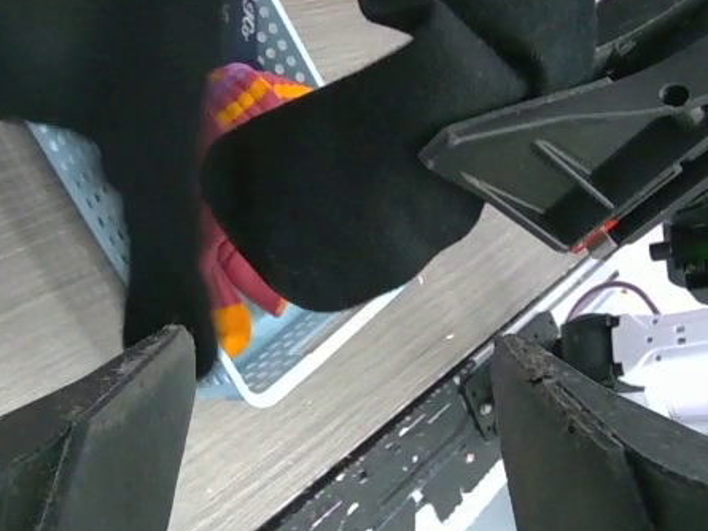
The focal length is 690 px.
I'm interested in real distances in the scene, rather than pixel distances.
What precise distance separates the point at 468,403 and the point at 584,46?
0.56 meters

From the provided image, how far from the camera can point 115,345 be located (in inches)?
19.22

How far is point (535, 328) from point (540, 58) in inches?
26.18

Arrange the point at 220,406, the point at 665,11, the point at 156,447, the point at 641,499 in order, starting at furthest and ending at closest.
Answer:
the point at 220,406 > the point at 665,11 > the point at 156,447 > the point at 641,499

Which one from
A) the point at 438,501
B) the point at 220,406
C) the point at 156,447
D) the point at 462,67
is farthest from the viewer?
the point at 438,501

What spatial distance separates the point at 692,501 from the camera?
6.1cm

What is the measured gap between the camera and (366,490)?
24.04 inches

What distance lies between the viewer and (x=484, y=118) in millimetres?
199

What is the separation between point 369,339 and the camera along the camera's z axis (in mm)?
653

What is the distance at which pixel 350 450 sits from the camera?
0.61 metres

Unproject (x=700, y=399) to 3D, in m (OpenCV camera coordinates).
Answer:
(0.495, 0.191, 0.981)

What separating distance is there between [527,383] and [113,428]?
0.212 feet

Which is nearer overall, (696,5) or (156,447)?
(156,447)

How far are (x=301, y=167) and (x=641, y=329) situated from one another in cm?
52.3

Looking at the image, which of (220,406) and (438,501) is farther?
(438,501)

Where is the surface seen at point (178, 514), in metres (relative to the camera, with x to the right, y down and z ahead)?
(-0.125, 0.178, 0.493)

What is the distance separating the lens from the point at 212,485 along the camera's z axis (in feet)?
1.69

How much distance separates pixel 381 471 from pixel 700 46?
493 mm

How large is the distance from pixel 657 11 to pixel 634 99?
37 mm

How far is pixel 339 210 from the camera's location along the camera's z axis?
0.23 m

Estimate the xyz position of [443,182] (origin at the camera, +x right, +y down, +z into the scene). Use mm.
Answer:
(28, -26, 216)

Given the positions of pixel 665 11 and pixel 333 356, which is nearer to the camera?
pixel 665 11

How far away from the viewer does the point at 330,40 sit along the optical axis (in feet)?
2.31
